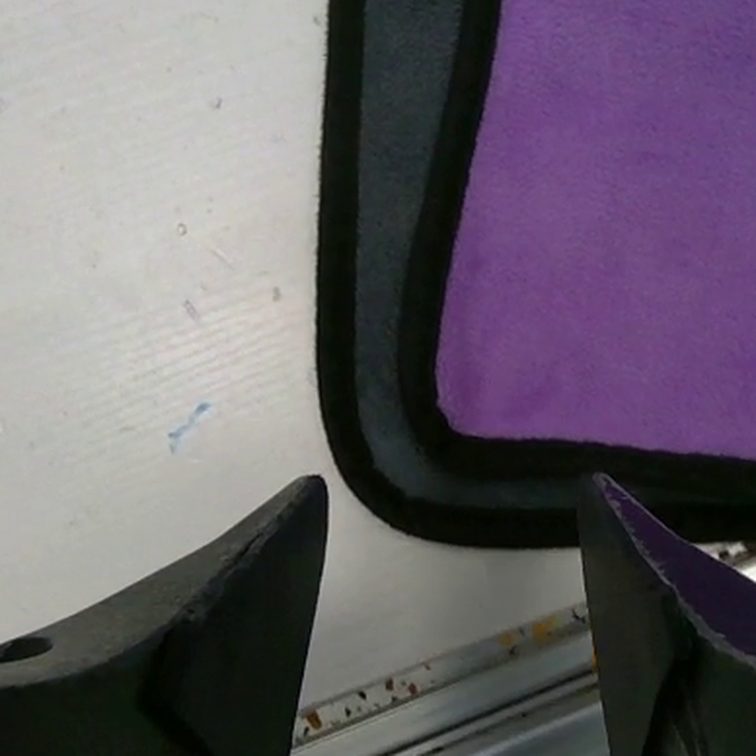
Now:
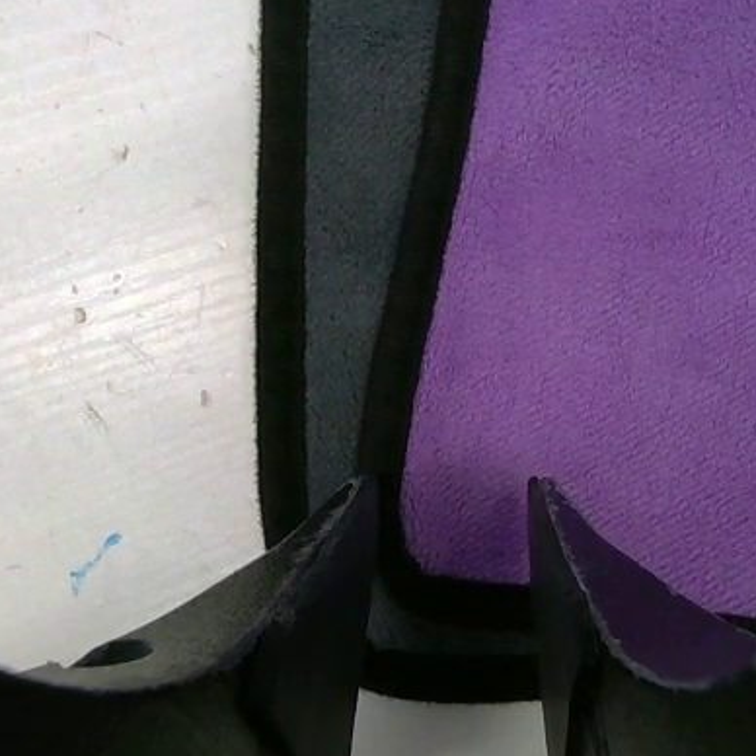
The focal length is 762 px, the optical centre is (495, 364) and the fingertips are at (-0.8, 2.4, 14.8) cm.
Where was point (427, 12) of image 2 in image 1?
out of view
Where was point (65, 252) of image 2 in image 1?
[171, 180]
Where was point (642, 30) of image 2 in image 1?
out of view
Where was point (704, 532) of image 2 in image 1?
[681, 394]
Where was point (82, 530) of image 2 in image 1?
[179, 400]
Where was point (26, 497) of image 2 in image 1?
[137, 373]
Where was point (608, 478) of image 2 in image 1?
[602, 354]
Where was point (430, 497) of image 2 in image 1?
[457, 365]
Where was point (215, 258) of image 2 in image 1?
[286, 182]
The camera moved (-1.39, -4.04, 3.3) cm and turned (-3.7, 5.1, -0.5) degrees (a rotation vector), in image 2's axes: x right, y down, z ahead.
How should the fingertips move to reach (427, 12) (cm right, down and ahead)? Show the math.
Match in image 1: out of view, so can't triangulate
Depth by eye ~ 16.7 cm
Right of the camera = (x - centre x) * depth / focal length = (427 - 495) * 16.7 / 762 = -1.5 cm
Down from the camera = (y - centre y) * depth / focal length = (12 - 364) * 16.7 / 762 = -7.7 cm
From the fingertips = (right, down, depth) - fingertips = (-1.5, -7.7, 16.7) - (-0.8, 2.4, 14.8) = (-0.7, -10.1, 1.9) cm
Between the fingers? no
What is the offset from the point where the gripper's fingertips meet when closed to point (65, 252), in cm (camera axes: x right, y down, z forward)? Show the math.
Match in image 1: (171, 180)
Lens distortion: small
With the camera's turn undone = (171, 180) rotated by (3.7, -5.1, 0.5) degrees = (82, 114)
Parallax in y = 114 - 252 = -138 px
Pixels from centre = 114 - 364 = -250 px
Depth = (focal length * move down - pixels from centre * move ahead) / parallax = (762 * (-4.04) - (-250) * 3.3) / (-138) = (-3078.48 - (-825)) / (-138) = -2253.48 / (-138) = 16.3 cm
Right of the camera = (x - centre x) * depth / focal length = (65 - 495) * 16.3 / 762 = -9.2 cm
Down from the camera = (y - centre y) * depth / focal length = (252 - 364) * 16.3 / 762 = -2.4 cm
From the fingertips = (right, down, depth) - fingertips = (-9.2, -2.4, 16.3) - (-0.8, 2.4, 14.8) = (-8.4, -4.8, 1.5) cm
Between the fingers? no
